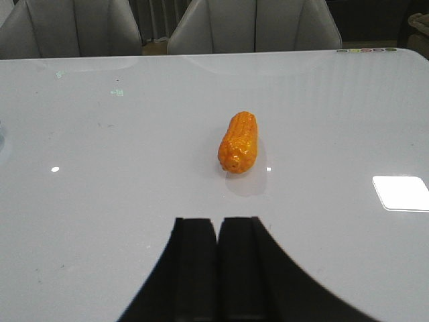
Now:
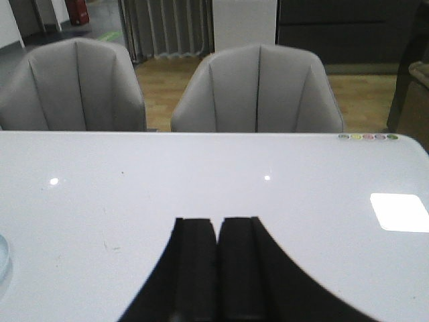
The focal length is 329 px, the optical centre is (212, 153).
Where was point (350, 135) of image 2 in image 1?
[348, 50]
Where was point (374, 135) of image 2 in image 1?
[372, 49]
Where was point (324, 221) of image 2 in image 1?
[320, 102]
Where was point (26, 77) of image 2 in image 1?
[22, 15]
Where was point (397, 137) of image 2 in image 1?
[395, 50]
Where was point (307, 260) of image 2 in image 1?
[302, 126]
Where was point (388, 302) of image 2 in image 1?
[384, 149]
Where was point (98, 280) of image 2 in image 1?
[90, 142]
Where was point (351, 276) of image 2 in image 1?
[346, 134]
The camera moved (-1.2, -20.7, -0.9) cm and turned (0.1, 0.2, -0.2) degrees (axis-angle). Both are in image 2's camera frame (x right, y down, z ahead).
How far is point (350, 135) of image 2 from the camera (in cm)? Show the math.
Match in image 1: (348, 50)
Lens distortion: small
Without the rotation = (348, 50) rotated by (-0.1, -0.2, 0.2) degrees = (347, 51)
Disparity in y = 51 - 135 = -84 px
Pixels from centre = 51 - 153 = -102 px
Depth = (focal length × move down - pixels from centre × move ahead) / disparity = (329 × (-20.7) - (-102) × (-0.9)) / (-84) = (-6810.3 - 91.8) / (-84) = -6902.1 / (-84) = 82.2 cm
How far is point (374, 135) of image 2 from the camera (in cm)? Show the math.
Match in image 1: (372, 49)
Lens distortion: small
Without the rotation = (372, 49) rotated by (-0.1, -0.2, 0.2) degrees = (371, 50)
Disparity in y = 50 - 135 = -85 px
Pixels from centre = 50 - 153 = -103 px
Depth = (focal length × move down - pixels from centre × move ahead) / disparity = (329 × (-20.7) - (-103) × (-0.9)) / (-85) = (-6810.3 - 92.7) / (-85) = -6903 / (-85) = 81.2 cm
